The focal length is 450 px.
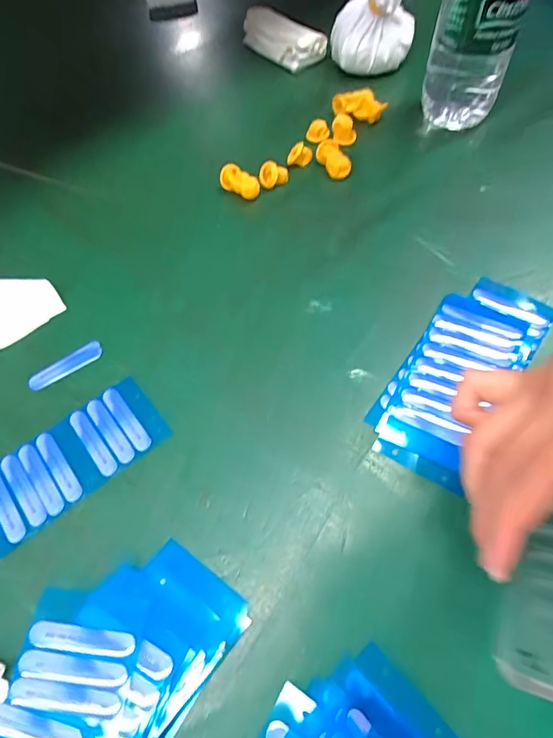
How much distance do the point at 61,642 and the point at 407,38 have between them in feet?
1.800

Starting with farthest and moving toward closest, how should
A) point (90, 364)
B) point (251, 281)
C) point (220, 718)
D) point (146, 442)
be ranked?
point (251, 281) → point (90, 364) → point (146, 442) → point (220, 718)

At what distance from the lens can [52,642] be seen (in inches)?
8.25

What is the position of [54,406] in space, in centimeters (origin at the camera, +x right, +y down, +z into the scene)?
(-14.7, 2.5, 29.7)

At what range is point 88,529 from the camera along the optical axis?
9.92 inches

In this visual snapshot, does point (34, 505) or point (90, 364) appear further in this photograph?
point (90, 364)

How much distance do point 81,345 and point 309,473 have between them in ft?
0.604

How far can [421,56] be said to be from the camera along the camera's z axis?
47.7cm

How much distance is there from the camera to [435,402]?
0.894 ft

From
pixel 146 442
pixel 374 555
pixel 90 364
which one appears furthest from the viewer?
pixel 90 364

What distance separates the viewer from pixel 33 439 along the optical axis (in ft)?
0.927

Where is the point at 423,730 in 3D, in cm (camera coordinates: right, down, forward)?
(6.6, 16.2, 20.0)

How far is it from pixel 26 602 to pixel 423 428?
0.238m

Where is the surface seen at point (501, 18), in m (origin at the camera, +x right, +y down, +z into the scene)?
(0.165, -0.257, 0.329)

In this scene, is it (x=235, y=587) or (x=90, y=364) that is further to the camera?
(x=90, y=364)

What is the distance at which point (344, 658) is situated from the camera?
0.715 ft

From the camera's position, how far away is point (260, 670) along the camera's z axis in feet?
0.709

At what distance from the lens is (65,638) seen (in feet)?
0.689

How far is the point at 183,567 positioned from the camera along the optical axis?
239mm

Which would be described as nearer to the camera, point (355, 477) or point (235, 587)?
point (235, 587)

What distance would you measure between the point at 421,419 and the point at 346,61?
0.373 meters

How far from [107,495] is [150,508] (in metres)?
0.028

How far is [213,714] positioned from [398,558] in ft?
0.378
